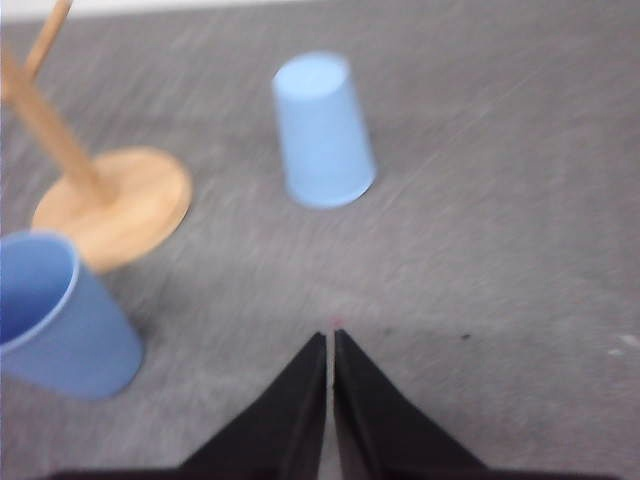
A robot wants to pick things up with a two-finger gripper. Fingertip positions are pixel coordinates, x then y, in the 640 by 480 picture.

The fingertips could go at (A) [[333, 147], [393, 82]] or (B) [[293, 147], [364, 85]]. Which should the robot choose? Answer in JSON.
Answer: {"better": "B", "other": "slips"}

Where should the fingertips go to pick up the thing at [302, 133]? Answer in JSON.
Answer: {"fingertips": [[265, 124], [370, 103]]}

